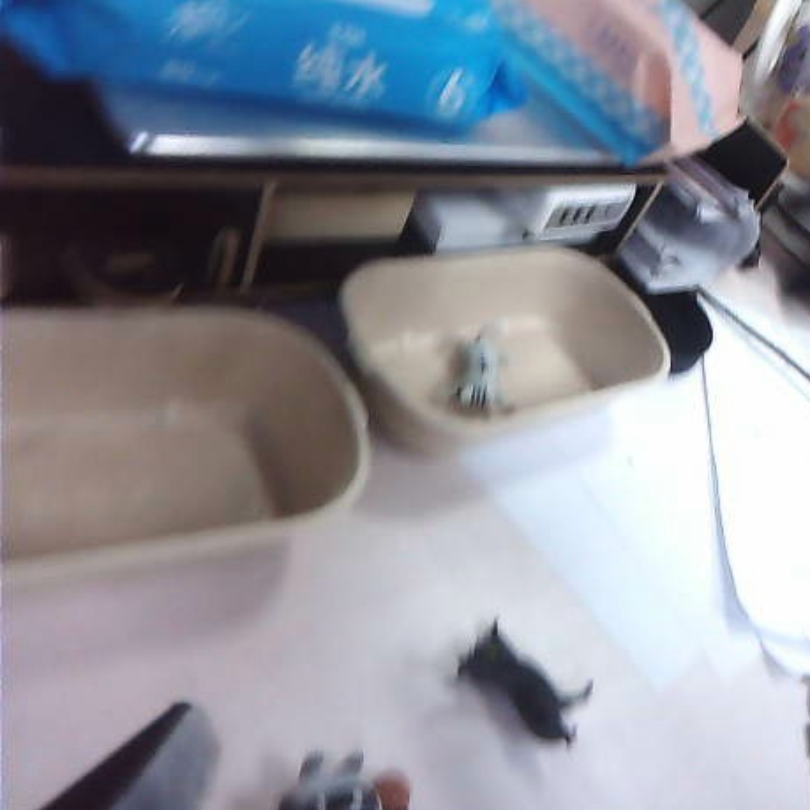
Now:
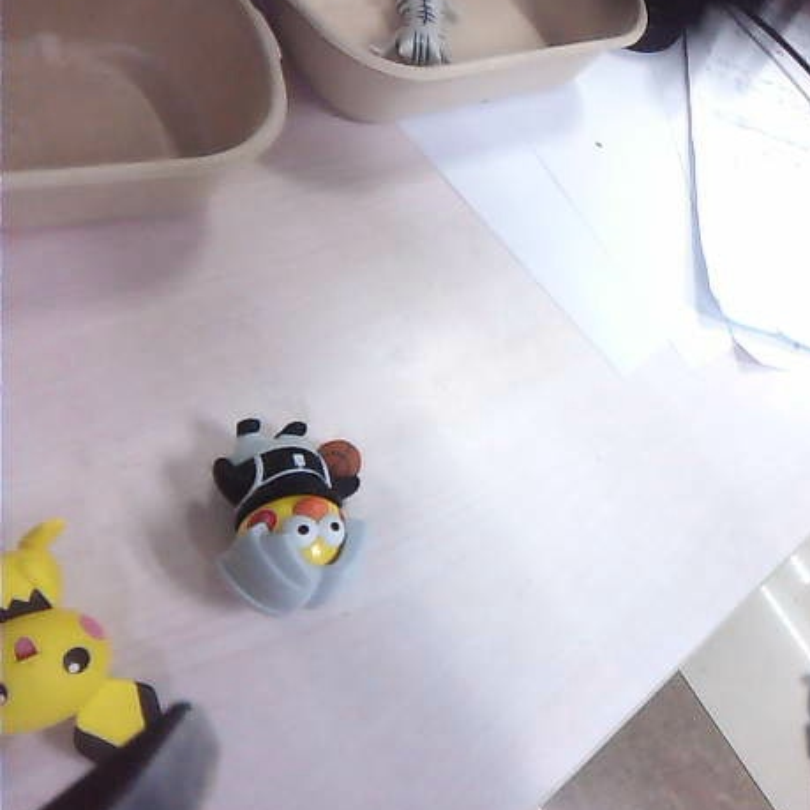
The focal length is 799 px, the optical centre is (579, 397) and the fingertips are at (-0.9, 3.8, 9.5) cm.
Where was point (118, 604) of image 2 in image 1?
out of view
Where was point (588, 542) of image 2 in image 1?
out of view
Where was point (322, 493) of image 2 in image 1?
out of view
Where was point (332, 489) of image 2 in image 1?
out of view
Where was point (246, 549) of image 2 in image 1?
out of view
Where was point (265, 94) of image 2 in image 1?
[352, 458]
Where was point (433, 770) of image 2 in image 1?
out of view
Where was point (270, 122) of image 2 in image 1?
[355, 483]
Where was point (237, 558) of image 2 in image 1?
out of view
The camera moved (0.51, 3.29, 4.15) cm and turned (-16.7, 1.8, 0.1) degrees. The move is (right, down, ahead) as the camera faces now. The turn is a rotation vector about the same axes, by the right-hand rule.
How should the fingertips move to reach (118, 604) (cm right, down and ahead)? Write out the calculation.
Same point in image 1: out of view, so can't triangulate
Depth: about 22.9 cm
Right of the camera = (x - centre x) * depth / focal length = (118 - 579) * 22.9 / 799 = -13.2 cm
Down from the camera = (y - centre y) * depth / focal length = (604 - 397) * 22.9 / 799 = 5.9 cm
From the fingertips = (right, down, depth) - fingertips = (-13.2, 5.9, 22.9) - (-0.9, 3.8, 9.5) = (-12.3, 2.1, 13.4) cm
Between the fingers? no
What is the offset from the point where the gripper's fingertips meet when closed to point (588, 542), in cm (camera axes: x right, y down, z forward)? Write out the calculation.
Same point in image 1: out of view, so can't triangulate
Depth: about 31.0 cm
Right of the camera = (x - centre x) * depth / focal length = (588 - 579) * 31.0 / 799 = 0.3 cm
Down from the camera = (y - centre y) * depth / focal length = (542 - 397) * 31.0 / 799 = 5.6 cm
From the fingertips = (right, down, depth) - fingertips = (0.3, 5.6, 31.0) - (-0.9, 3.8, 9.5) = (1.2, 1.8, 21.5) cm
Between the fingers? no
